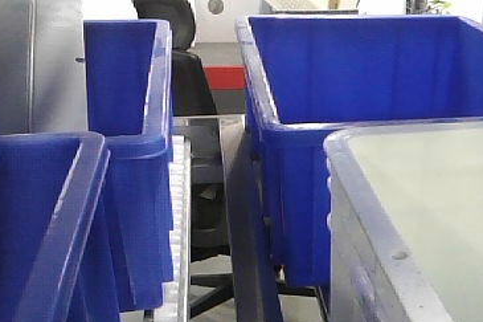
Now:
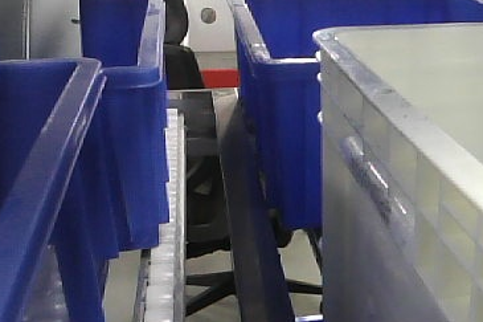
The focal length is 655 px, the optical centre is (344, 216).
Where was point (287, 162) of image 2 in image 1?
[294, 223]
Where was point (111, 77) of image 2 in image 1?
[115, 150]
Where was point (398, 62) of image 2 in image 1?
[411, 165]
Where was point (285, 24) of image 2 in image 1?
[293, 53]
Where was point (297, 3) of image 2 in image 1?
[306, 32]
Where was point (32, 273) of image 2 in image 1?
out of view
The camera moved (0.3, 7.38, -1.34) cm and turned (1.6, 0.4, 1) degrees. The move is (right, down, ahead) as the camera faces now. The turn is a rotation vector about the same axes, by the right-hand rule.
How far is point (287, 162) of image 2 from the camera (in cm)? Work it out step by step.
Match in image 1: (294, 223)
Lens distortion: small
Corrected for the turn = (294, 223) rotated by (-1.6, -0.4, -1) degrees = (290, 242)
Shift in y = 242 - 162 = 80 px
Pixels from centre = 242 - 216 = 26 px
Depth = (focal length * move down - pixels from centre * move ahead) / shift = (655 * 7.38 - 26 * (-1.34)) / 80 = (4833.9 - (-34.84)) / 80 = 4868.74 / 80 = 60.9 cm
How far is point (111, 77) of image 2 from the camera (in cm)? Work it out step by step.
Match in image 1: (115, 150)
Lens distortion: small
Corrected for the turn = (115, 150) rotated by (-1.6, -0.4, -1) degrees = (109, 172)
Shift in y = 172 - 77 = 95 px
Pixels from centre = 172 - 216 = -44 px
Depth = (focal length * move down - pixels from centre * move ahead) / shift = (655 * 7.38 - (-44) * (-1.34)) / 95 = (4833.9 - 58.96) / 95 = 4774.94 / 95 = 50.3 cm
